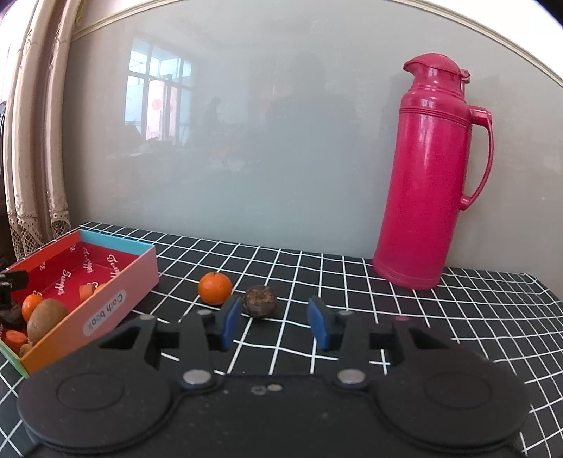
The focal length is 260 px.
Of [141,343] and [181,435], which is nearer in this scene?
[181,435]

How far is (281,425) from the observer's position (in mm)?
43

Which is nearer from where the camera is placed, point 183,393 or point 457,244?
point 183,393

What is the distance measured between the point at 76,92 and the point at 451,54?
901mm

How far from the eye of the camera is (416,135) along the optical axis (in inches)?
13.09

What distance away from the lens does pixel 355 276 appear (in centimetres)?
41.8

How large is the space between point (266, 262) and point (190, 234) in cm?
21.0

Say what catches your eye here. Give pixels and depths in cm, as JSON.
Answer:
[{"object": "dark brown shrivelled fruit", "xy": [260, 301], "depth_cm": 30.4}, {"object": "tall pink plastic thermos jug", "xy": [429, 176], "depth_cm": 33.6}, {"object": "small orange tangerine", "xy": [215, 288], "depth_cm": 30.8}]

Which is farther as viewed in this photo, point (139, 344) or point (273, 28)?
point (273, 28)

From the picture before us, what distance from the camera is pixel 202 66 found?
42.4 cm

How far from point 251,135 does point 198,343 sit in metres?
0.453

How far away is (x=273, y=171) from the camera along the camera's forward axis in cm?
48.0

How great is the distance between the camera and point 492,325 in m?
0.288

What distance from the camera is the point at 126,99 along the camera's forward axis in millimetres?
465

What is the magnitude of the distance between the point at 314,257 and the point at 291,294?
0.414ft

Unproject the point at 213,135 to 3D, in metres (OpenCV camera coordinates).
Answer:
(-0.122, -0.204, 0.472)

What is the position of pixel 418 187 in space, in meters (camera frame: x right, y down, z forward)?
(0.216, -0.079, 0.351)

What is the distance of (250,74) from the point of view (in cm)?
42.0
